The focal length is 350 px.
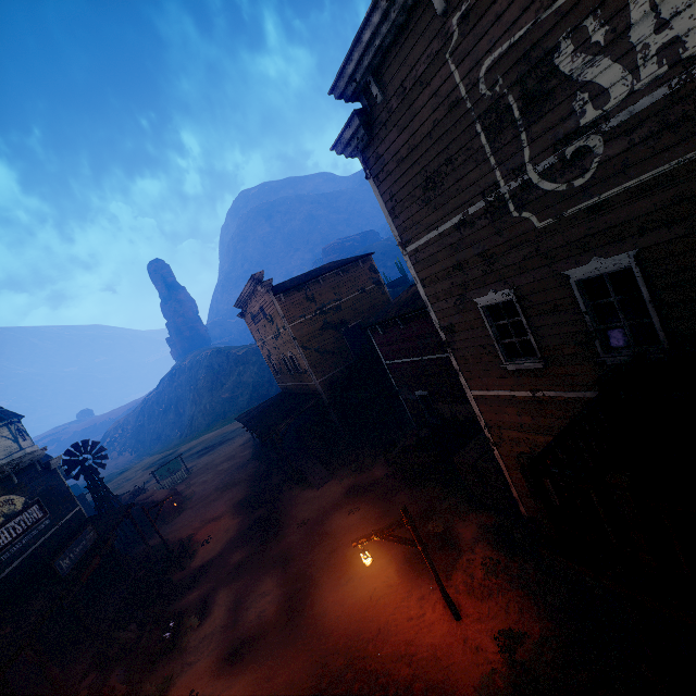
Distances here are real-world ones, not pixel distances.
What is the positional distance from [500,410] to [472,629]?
17.8 feet

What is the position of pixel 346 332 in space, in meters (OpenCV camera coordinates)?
(-0.16, -1.53, 33.69)

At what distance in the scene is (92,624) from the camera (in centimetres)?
1398

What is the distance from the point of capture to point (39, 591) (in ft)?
43.3

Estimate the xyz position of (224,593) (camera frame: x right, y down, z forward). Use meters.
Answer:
(-5.18, 10.29, 14.60)

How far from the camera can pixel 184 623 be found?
13.8 metres

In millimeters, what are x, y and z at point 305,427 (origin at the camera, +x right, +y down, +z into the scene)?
(-2752, 5121, 22297)

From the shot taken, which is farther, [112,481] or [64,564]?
[112,481]

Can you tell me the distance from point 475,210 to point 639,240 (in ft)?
8.72

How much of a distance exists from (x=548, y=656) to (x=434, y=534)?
499 cm

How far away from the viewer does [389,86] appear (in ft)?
22.6

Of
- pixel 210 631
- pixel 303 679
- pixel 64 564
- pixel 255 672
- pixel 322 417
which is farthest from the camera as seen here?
pixel 322 417

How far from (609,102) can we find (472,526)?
11.7 metres

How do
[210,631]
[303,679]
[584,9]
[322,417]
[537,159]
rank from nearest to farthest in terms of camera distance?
[584,9], [537,159], [303,679], [210,631], [322,417]

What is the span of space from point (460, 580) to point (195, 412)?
214 feet

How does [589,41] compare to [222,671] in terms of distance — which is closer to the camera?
[589,41]

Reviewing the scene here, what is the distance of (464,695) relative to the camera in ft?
24.2

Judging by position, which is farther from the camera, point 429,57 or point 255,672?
point 255,672

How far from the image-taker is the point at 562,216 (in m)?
5.44

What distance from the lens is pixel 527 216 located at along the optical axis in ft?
19.2

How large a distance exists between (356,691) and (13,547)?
50.9 ft

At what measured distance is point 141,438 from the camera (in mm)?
74875

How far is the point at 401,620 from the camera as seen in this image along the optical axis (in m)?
9.69
